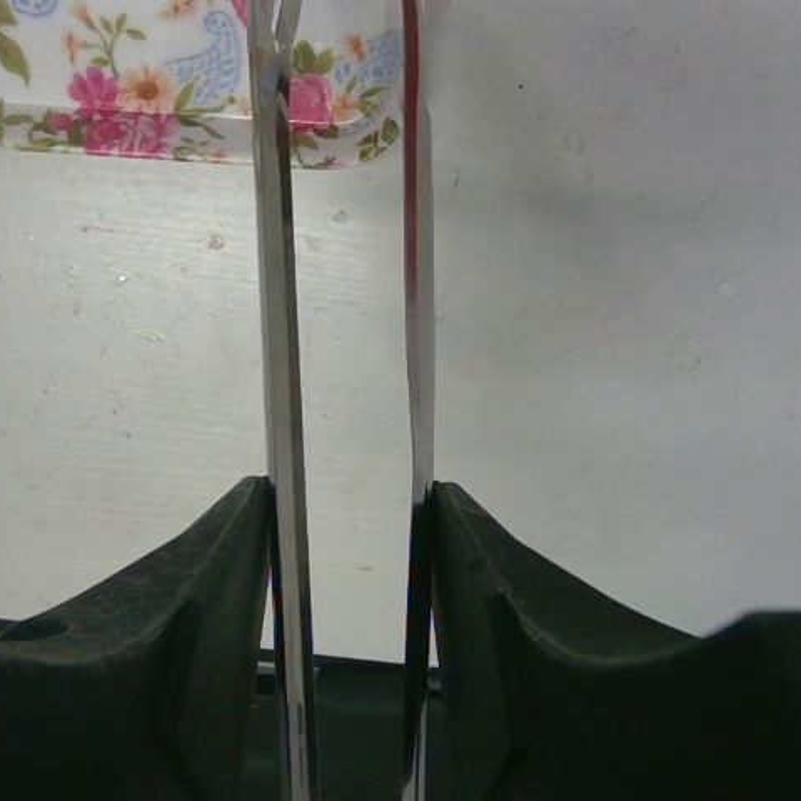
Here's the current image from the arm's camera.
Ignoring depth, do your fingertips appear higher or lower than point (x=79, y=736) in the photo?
higher
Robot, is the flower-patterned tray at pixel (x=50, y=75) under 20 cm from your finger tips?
yes
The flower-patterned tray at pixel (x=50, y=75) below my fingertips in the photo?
no
